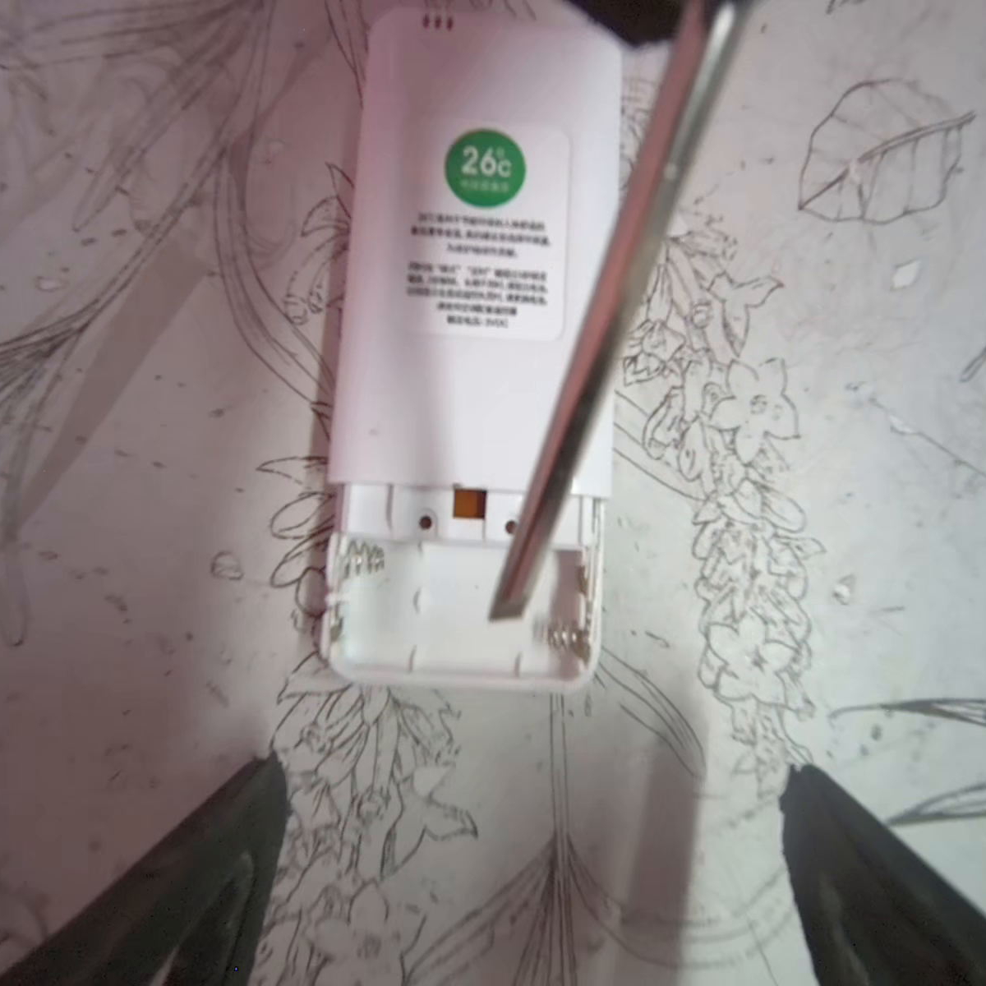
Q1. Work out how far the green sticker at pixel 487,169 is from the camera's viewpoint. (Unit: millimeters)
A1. 108 mm

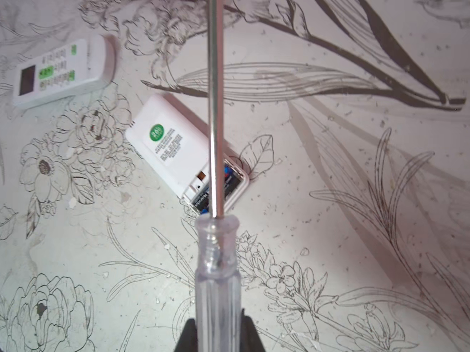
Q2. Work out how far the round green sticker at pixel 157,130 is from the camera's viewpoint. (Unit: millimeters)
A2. 224 mm

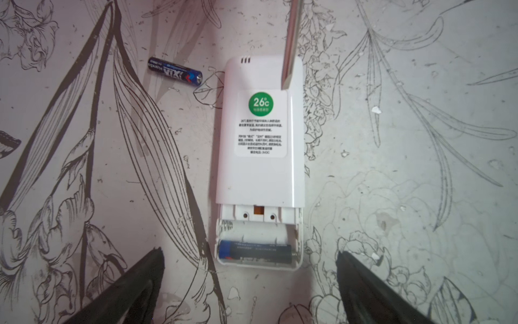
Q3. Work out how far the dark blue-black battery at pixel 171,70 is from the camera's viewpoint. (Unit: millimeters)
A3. 135 mm

